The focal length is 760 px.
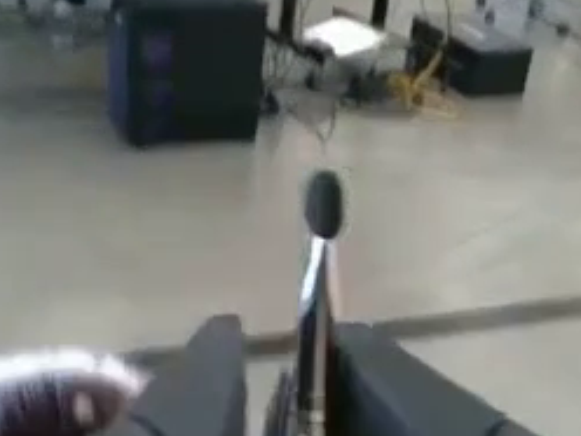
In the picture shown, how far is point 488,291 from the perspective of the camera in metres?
1.93

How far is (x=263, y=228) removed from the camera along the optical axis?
2066mm

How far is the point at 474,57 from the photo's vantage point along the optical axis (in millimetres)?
3049

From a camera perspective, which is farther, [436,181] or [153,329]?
[436,181]

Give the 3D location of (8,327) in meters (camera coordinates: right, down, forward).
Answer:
(-0.619, 0.238, 1.612)

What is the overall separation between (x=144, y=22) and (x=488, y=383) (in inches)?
54.14

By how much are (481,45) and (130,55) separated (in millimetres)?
1523

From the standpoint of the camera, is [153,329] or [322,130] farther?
[322,130]

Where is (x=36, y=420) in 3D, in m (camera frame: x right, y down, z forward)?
(-0.053, 0.042, 0.153)

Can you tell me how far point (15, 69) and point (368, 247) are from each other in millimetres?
1700

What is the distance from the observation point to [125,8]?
2201mm

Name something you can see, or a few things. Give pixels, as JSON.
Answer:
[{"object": "thin brush", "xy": [319, 261]}]

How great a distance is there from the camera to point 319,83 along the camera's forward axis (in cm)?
301.0

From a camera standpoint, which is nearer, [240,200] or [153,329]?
[153,329]

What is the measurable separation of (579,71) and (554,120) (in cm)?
64.7

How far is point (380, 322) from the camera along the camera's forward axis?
5.836 ft

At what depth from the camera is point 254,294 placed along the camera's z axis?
1.81 metres

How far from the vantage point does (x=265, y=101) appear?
2766 mm
